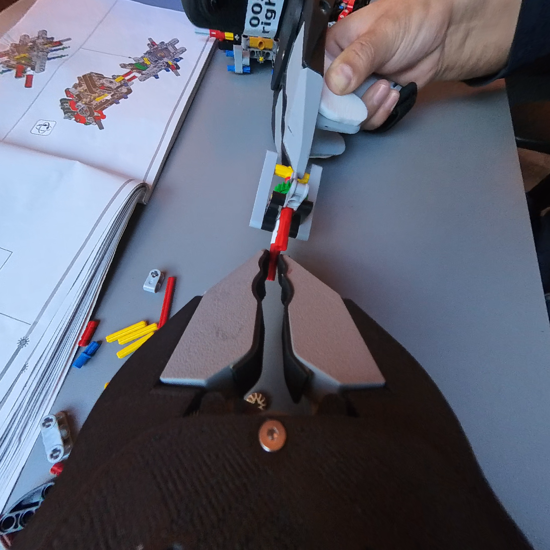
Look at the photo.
(1) depth from camera for the spot at pixel (x=281, y=235)
Solution: It's about 0.134 m away.
(2) Tell me the distance from the camera to the spot at pixel (x=68, y=33).
Solution: The spot at pixel (x=68, y=33) sits about 0.241 m away.
(3) Camera-to-spot at pixel (x=275, y=106) range?
Solution: It's 0.210 m away.
(4) For this photo, is the spot at pixel (x=267, y=258) or the spot at pixel (x=424, y=61) closer to the camera?
Solution: That would be the spot at pixel (x=267, y=258).
